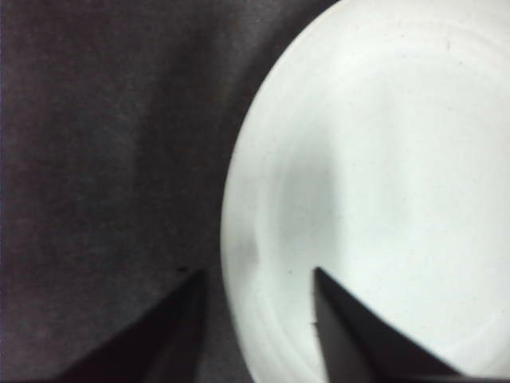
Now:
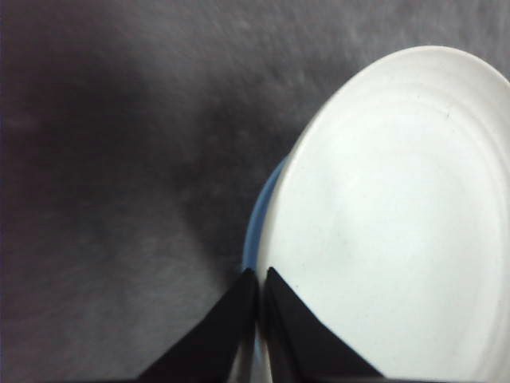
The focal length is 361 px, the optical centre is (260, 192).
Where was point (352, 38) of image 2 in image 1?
out of view
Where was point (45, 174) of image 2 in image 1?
out of view
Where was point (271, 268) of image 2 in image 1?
on the gripper
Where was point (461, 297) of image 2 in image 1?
out of view
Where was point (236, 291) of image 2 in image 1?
on the gripper
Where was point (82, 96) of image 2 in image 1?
out of view
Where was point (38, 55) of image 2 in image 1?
out of view
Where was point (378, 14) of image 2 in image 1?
out of view
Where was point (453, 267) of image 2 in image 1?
out of view
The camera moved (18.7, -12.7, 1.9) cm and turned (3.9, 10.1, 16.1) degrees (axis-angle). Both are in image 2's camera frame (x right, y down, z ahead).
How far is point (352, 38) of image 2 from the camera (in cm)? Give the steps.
In image 1: out of view, so can't triangulate
Estimated depth ≈ 31.2 cm
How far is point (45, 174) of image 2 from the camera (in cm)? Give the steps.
In image 1: out of view, so can't triangulate
Estimated depth ≈ 19.8 cm
